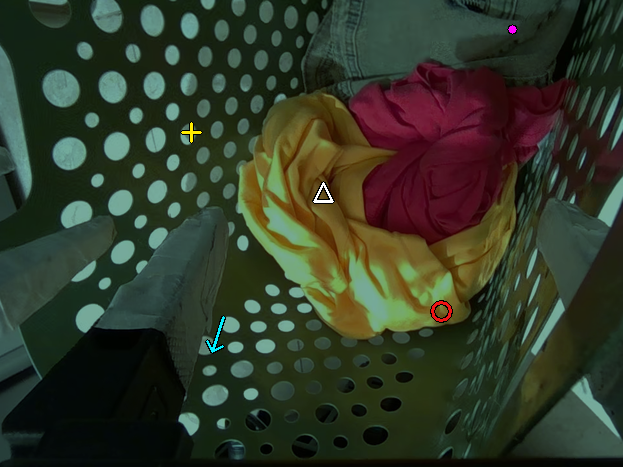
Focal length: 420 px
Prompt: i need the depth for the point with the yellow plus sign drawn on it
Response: around 13.3 in

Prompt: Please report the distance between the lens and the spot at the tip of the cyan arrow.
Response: around 14.3 in

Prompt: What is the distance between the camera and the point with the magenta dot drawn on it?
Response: around 11.1 in

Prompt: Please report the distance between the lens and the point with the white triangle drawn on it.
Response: around 13.0 in

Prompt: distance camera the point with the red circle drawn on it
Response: around 12.5 in

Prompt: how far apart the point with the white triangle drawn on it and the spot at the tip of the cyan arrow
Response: around 6.6 in

